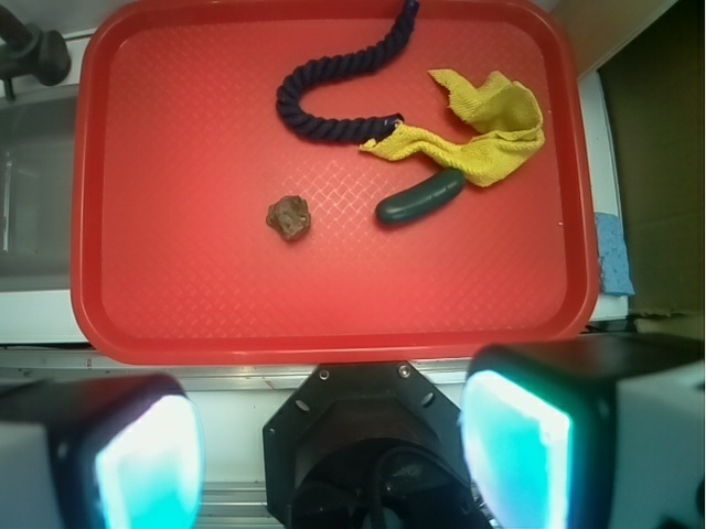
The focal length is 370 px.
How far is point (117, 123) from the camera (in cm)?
29.5
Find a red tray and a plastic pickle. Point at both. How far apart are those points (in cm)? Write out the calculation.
Red tray: pixel (200, 310), depth ~ 28.6 cm
Plastic pickle: pixel (419, 197), depth ~ 27.3 cm
Difference across the image ~ 19.1 cm
Depth difference = 28.6 - 27.3 = 1.3 cm
Total distance = sqrt(difference across the image**2 + depth difference**2) = sqrt(19.1**2 + 1.3**2) = 19.1 cm
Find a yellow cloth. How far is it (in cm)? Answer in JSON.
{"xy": [485, 126], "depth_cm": 28.6}
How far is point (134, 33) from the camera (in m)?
0.301
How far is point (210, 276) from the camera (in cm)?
28.8
